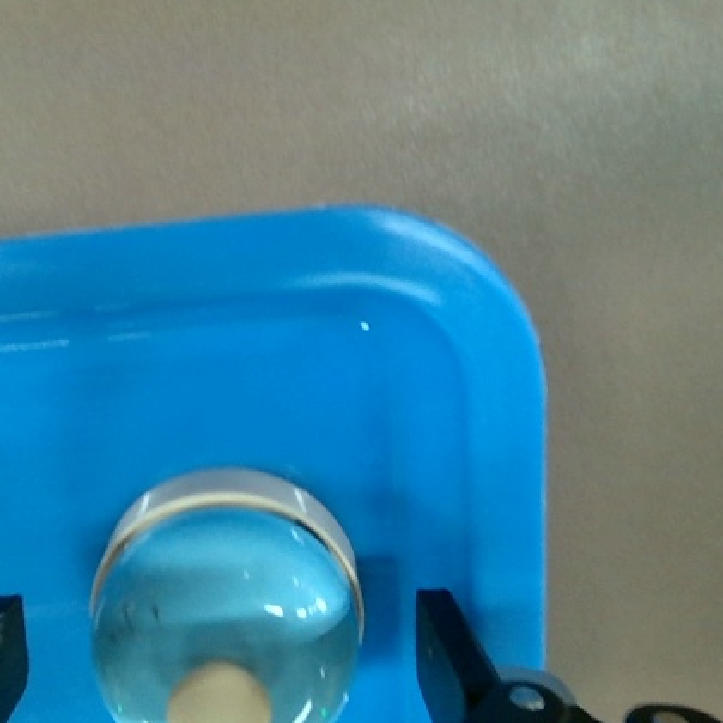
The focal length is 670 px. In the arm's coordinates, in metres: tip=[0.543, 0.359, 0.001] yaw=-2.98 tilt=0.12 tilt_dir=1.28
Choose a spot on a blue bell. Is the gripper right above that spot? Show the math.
Blue bell: at (227, 617)
Spot straight below the gripper: (221, 605)
Error right in the image ≈ 0.005 m
Error up in the image ≈ 0.019 m
Image right, in the arm's axes = (cos(yaw), sin(yaw)) = (cos(-2.98), sin(-2.98)) = (-0.987, -0.161)
Image up, in the arm's axes = (-sin(yaw), cos(yaw)) = (0.161, -0.987)
Move = error right · image right + error up · image up = 0.005 · (-0.987, -0.161) + 0.019 · (0.161, -0.987) = (-0.002, -0.020) m
Goal = tip + move = (0.543, 0.359) + (-0.002, -0.020) = (0.541, 0.339) m
Distance to move = √((-0.002)² + (-0.020)²) = 0.02010 m
Lined up (within 0.02 m)? 0.02010 ≥ 0.02, so no
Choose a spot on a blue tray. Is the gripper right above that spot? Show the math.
Blue tray: at (483, 395)
Spot straight below the gripper: (221, 605)
Error right in the image ≈ 0.053 m
Error up in the image ≈ 0.060 m
Image right, in the arm's axes = (cos(yaw), sin(yaw)) = (cos(-2.98), sin(-2.98)) = (-0.987, -0.161)
Image up, in the arm's axes = (-sin(yaw), cos(yaw)) = (0.161, -0.987)
Move = error right · image right + error up · image up = 0.053 · (-0.987, -0.161) + 0.060 · (0.161, -0.987) = (-0.043, -0.068) m
Goal = tip + move = (0.543, 0.359) + (-0.043, -0.068) = (0.500, 0.291) m
Distance to move = √((-0.043)² + (-0.068)²) = 0.080 m
Lined up (within 0.02 m)? 0.080 ≥ 0.02, so no
